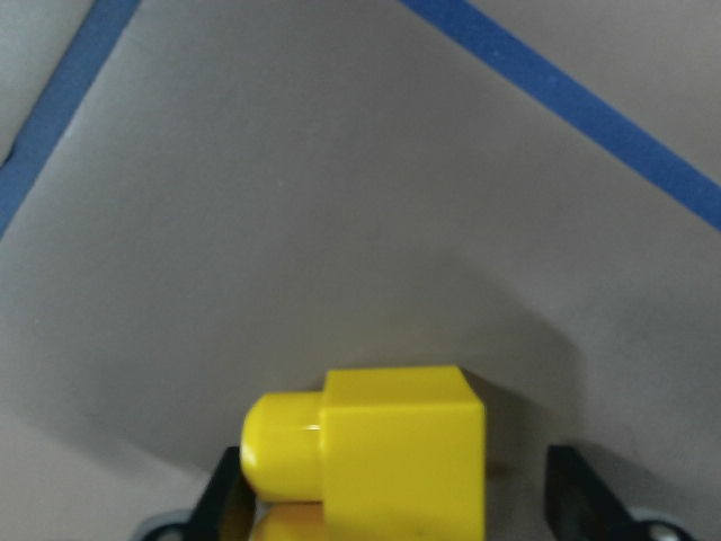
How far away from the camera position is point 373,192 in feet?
0.47

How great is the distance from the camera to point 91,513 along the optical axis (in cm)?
15.0

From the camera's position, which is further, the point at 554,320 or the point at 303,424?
the point at 554,320

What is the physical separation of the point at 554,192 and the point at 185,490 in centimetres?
13.5

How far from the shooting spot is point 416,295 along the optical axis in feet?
0.48

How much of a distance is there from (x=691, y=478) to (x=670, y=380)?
32 mm

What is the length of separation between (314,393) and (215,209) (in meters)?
0.06

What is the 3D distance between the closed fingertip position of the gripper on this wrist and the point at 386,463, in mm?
48

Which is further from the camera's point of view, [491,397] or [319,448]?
[491,397]

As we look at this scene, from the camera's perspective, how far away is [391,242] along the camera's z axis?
0.14 m

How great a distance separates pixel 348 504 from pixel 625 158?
0.12 m

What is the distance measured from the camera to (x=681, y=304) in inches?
5.89

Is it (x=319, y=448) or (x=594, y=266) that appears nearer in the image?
(x=319, y=448)

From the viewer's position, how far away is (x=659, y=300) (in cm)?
14.9

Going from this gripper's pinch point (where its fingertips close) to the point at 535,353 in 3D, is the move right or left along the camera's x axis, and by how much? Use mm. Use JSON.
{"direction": "right", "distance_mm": 37}

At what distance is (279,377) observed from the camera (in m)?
0.15

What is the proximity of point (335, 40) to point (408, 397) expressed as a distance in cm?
9.3

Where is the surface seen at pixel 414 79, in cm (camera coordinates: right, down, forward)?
(1.3, -5.1, 13.9)

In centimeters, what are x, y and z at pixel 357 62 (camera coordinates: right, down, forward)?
(-0.2, -5.5, 13.8)

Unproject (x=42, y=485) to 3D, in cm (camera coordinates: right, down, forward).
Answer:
(-9.3, 6.2, 14.9)

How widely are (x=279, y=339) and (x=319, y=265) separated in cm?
2.4

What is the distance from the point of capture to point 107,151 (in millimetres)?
138

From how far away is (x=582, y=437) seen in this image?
153 mm

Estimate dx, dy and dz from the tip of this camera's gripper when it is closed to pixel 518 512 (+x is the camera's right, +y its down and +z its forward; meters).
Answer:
(0.034, 0.014, -0.005)
